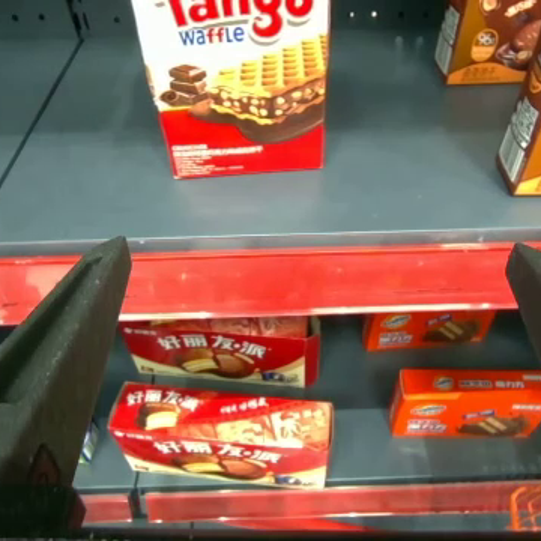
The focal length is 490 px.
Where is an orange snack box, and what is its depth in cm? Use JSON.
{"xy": [451, 403], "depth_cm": 55.8}
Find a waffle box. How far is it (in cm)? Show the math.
Location: (221, 436)
Endpoints: (110, 425), (330, 447)
Size in pixels = √((330 − 110)² + (447 − 425)²) = 221 px
Actual size ≈ 23.0 cm
Distance from the camera = focal length × actual size / size in pixels = 490 × 23.0 / 221 = 51.0 cm
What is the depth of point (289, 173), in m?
0.313
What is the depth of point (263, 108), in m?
0.281
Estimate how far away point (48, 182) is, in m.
0.307
